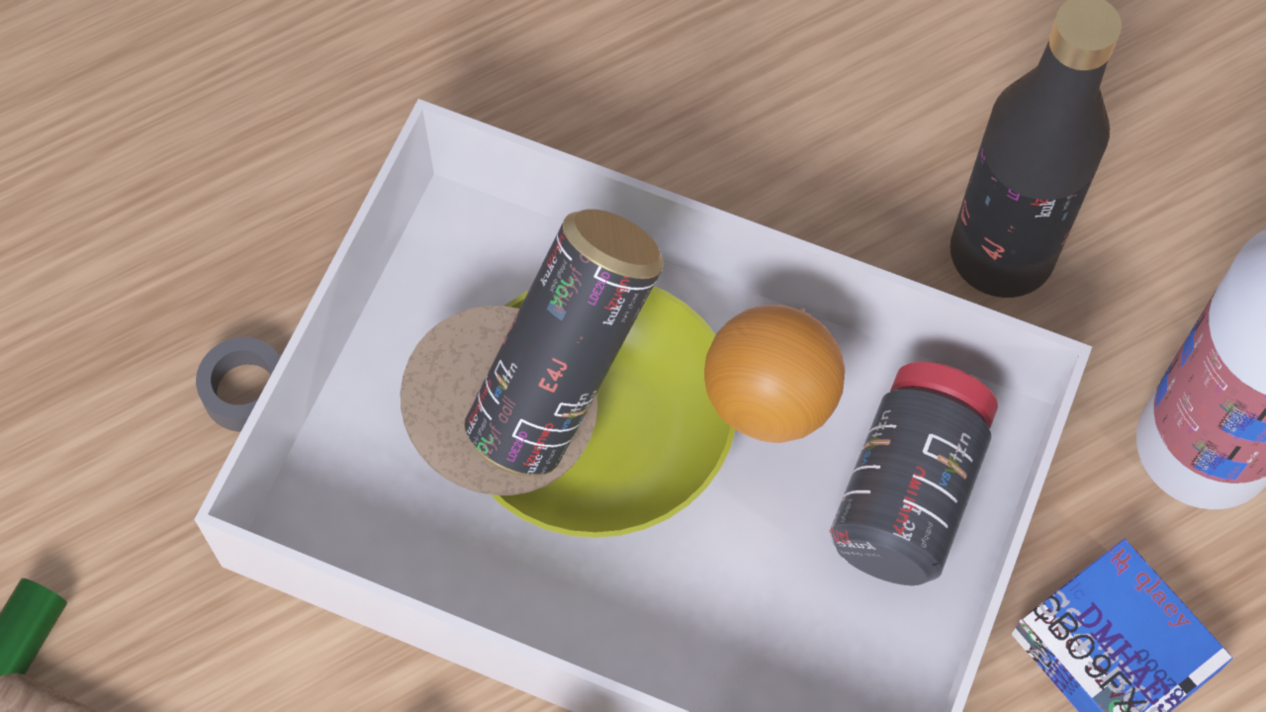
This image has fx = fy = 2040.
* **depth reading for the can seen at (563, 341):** 97.7cm
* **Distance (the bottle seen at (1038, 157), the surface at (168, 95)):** 50.8cm
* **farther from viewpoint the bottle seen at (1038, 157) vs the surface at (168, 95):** the surface at (168, 95)
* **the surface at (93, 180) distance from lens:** 116.3cm
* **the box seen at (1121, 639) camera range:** 102.6cm
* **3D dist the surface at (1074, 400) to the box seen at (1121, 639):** 14.6cm
